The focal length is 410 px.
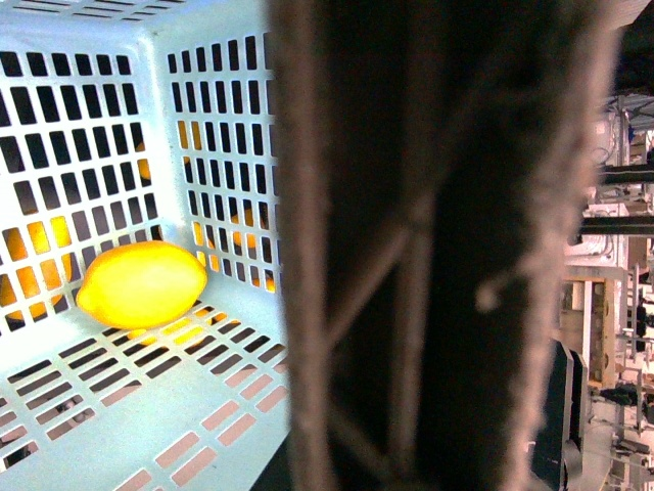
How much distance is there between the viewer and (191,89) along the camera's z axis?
302mm

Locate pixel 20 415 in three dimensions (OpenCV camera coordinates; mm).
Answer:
(-187, 101, 248)

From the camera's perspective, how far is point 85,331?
314 millimetres

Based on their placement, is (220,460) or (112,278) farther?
(112,278)

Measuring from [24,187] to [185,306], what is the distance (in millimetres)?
137

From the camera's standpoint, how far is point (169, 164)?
0.339 metres

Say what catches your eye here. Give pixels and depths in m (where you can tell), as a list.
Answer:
- blurred handle (429, 247)
- lemon (143, 285): 0.300 m

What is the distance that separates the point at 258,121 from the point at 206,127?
5.5cm

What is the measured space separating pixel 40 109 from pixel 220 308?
190 millimetres

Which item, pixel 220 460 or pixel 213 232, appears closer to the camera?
pixel 220 460

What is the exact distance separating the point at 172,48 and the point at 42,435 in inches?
10.46

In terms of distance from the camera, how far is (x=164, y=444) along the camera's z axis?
0.754 feet

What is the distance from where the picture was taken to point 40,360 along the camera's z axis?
287 mm

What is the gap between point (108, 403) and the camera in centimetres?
25.7

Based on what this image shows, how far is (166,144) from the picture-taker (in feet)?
1.090

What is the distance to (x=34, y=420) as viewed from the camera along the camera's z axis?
24.5 cm

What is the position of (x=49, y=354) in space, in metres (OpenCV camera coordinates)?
(-0.201, 0.075, 0.292)

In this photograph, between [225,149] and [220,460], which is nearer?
[220,460]
